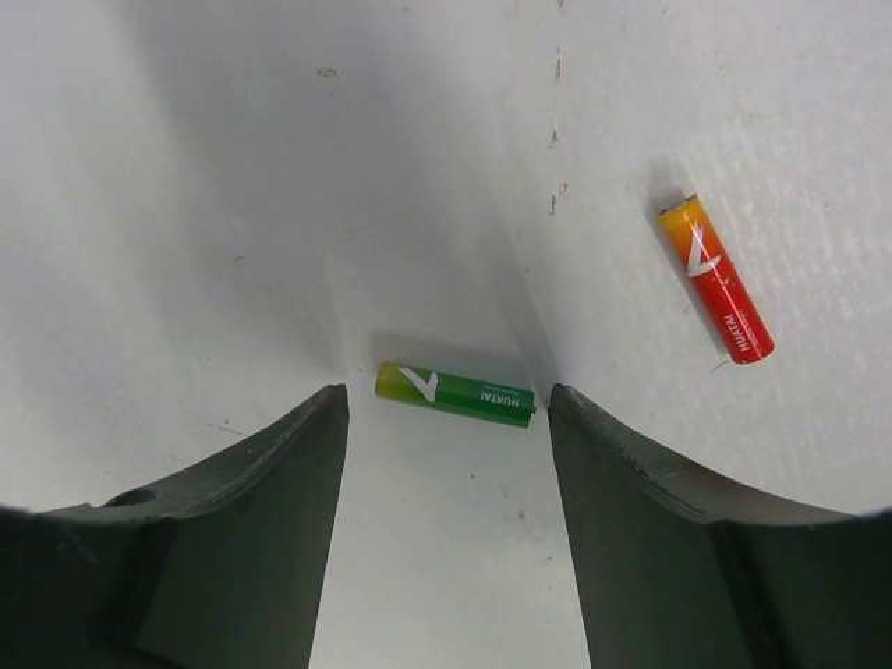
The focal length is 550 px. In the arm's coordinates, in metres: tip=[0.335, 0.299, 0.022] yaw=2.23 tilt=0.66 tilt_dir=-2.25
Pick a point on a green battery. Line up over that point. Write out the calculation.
Green battery: at (453, 395)
Going straight down, the gripper lands at: (447, 399)
Error right in the image ≈ 0.003 m
Error up in the image ≈ 0.002 m
Image right, in the arm's axes = (cos(yaw), sin(yaw)) = (cos(2.23), sin(2.23)) = (-0.612, 0.790)
Image up, in the arm's axes = (-sin(yaw), cos(yaw)) = (-0.790, -0.612)
Move = error right · image right + error up · image up = 0.003 · (-0.612, 0.790) + 0.002 · (-0.790, -0.612) = (-0.003, 0.001) m
Goal = tip + move = (0.335, 0.299) + (-0.003, 0.001) = (0.332, 0.300) m
Length of the move = √((-0.003)² + 0.001²) = 0.003 m
Lined up before the move (within 0.02 m)? 0.003 < 0.02, so yes
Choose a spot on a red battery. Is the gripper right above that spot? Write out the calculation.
Red battery: at (715, 278)
Going straight down, the gripper lands at: (447, 399)
Error right in the image ≈ 0.065 m
Error up in the image ≈ 0.035 m
Image right, in the arm's axes = (cos(yaw), sin(yaw)) = (cos(2.23), sin(2.23)) = (-0.612, 0.790)
Image up, in the arm's axes = (-sin(yaw), cos(yaw)) = (-0.790, -0.612)
Move = error right · image right + error up · image up = 0.065 · (-0.612, 0.790) + 0.035 · (-0.790, -0.612) = (-0.067, 0.030) m
Goal = tip + move = (0.335, 0.299) + (-0.067, 0.030) = (0.268, 0.329) m
Length of the move = √((-0.067)² + 0.030²) = 0.073 m
Lined up (within 0.02 m)? 0.073 ≥ 0.02, so no
